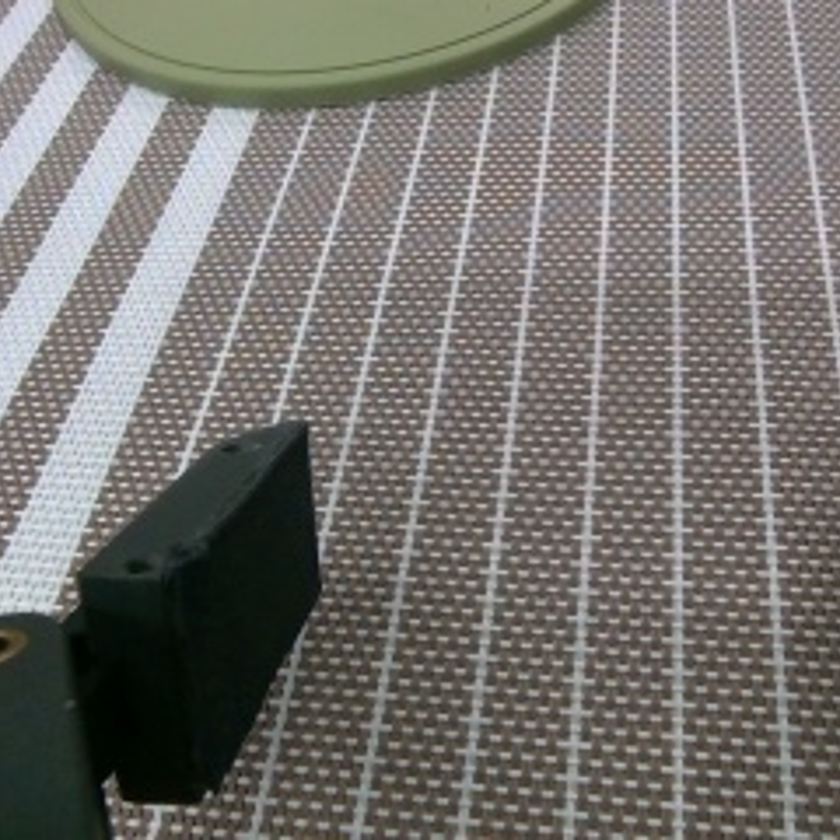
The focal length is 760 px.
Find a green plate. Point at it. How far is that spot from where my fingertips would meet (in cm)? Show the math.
Where the fingertips would meet: at (590, 463), depth ≈ 11.2 cm
Green plate: at (250, 54), depth ≈ 16.8 cm
Forward = object depth − fingertip depth = 16.8 − 11.2 = 5.6 cm
Right of the fingertips ≈ -7.1 cm
Down from the fingertips ≈ -8.8 cm
Total distance = √(forward² + right² + down²) = √(5.6² + (-7.1)² + (-8.8)²) = 12.6 cm
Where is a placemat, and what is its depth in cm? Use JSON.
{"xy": [596, 274], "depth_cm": 13.4}
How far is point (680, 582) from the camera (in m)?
0.105
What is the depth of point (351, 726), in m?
0.098
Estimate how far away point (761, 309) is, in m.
0.128
